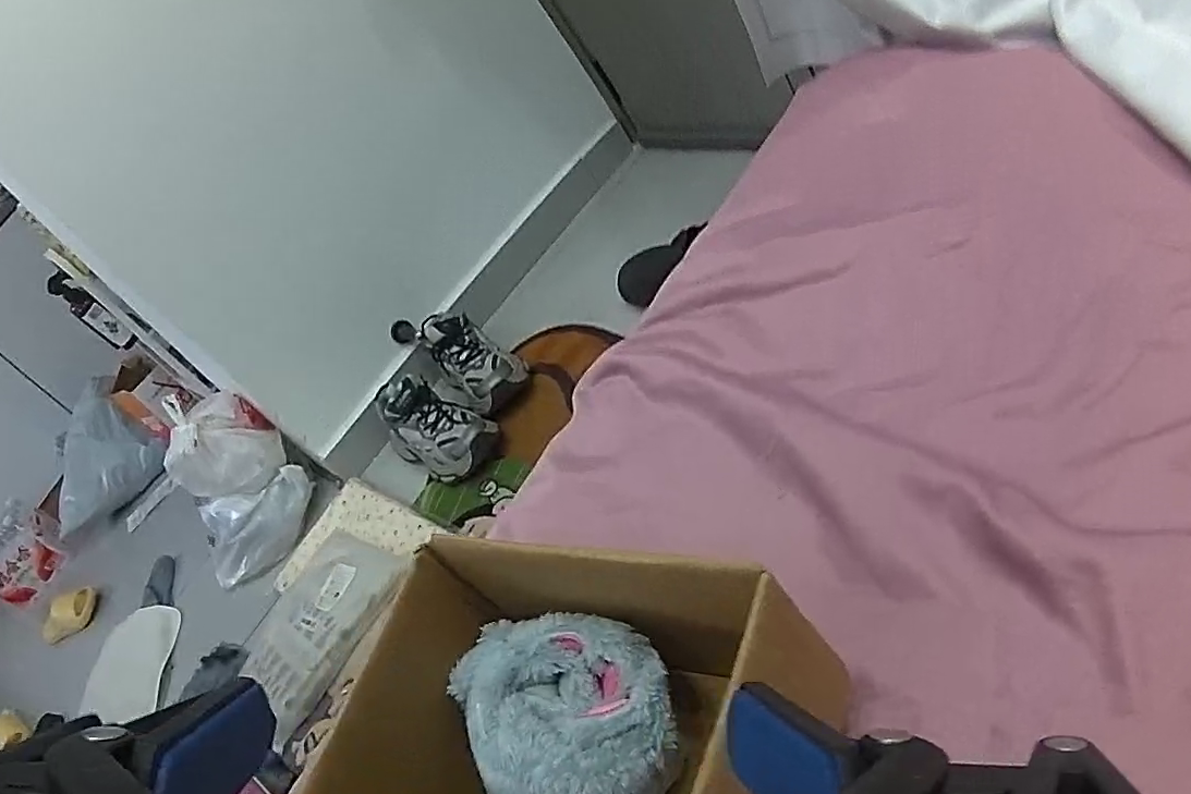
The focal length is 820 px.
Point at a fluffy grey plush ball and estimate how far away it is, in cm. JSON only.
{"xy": [572, 731], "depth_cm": 26.6}
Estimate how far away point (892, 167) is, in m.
0.417
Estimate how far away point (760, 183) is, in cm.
48.5
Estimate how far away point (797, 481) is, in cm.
34.0
